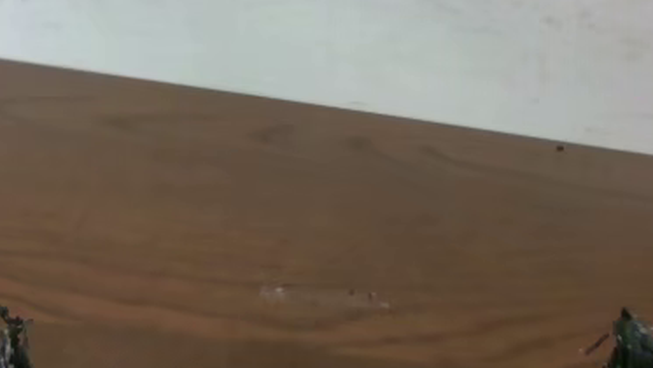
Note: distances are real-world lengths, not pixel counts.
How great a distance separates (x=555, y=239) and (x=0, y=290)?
402 mm

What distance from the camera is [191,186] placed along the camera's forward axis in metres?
0.440

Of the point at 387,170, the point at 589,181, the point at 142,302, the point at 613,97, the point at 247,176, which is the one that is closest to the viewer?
the point at 142,302

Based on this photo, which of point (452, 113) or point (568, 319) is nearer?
point (568, 319)

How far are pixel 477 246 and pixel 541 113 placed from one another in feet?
0.849

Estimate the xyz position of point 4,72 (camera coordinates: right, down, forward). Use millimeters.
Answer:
(-321, -111, 553)

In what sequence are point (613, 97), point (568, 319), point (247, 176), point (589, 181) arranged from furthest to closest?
point (613, 97), point (589, 181), point (247, 176), point (568, 319)

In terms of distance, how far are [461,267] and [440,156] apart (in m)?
0.171

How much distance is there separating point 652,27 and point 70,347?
0.604 meters

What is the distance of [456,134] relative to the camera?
0.614 meters

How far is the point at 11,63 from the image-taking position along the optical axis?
0.571 metres

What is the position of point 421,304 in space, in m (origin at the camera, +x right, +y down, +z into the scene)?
(0.061, 0.078, 0.370)

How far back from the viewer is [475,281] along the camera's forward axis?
15.75 inches

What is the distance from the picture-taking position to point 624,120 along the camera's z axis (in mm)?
637

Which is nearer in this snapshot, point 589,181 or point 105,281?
point 105,281

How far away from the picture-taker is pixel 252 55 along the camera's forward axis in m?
0.582

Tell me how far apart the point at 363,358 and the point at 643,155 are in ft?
1.606

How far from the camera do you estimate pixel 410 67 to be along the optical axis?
1.955ft

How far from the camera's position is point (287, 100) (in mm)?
610

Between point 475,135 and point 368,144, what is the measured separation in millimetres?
137

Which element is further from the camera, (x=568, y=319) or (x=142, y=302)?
(x=568, y=319)

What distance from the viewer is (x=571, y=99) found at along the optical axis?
62.2cm

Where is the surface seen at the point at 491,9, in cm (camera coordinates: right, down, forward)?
(16.3, -17.3, 57.0)
